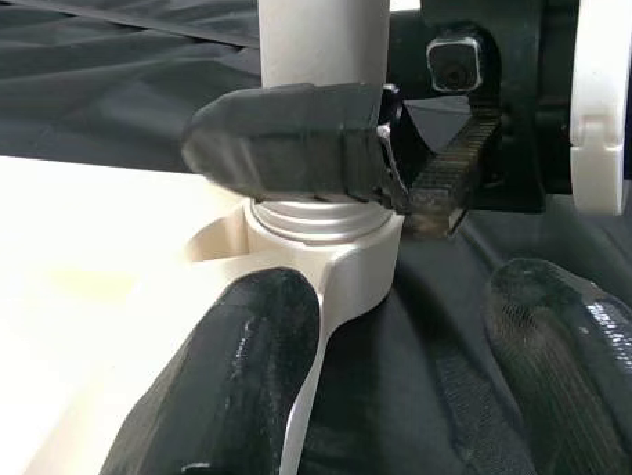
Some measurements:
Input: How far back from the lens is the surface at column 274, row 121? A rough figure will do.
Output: About 0.12 m.
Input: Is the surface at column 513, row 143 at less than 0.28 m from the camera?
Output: Yes.
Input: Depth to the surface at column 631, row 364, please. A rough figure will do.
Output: About 0.06 m.
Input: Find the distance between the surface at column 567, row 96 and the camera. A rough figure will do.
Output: About 0.11 m.
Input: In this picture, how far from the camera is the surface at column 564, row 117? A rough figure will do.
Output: About 0.11 m.
